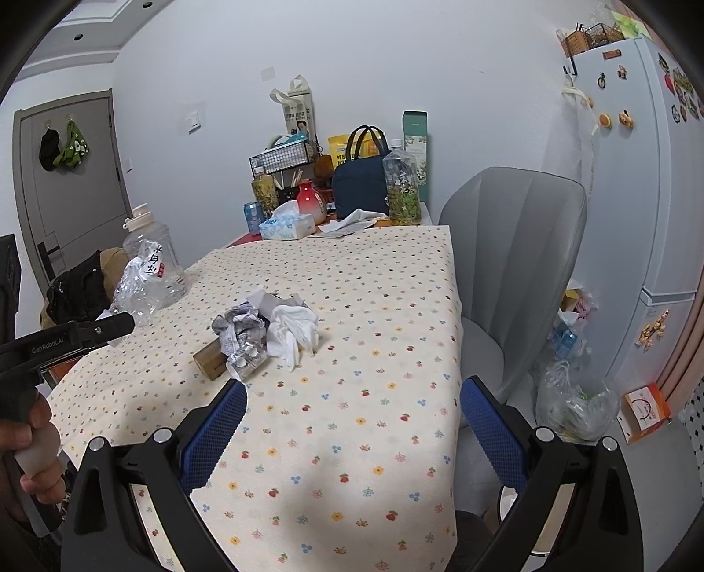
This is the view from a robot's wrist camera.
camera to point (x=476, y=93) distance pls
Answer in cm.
Around 72.9 cm.
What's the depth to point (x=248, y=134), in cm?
Around 100.5 cm.
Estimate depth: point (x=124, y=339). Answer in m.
Around 0.395 m.
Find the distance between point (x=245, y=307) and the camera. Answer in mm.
Around 283 mm.
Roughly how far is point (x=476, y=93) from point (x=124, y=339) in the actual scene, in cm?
Around 133.0 cm.
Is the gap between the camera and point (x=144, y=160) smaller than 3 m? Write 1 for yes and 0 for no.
1
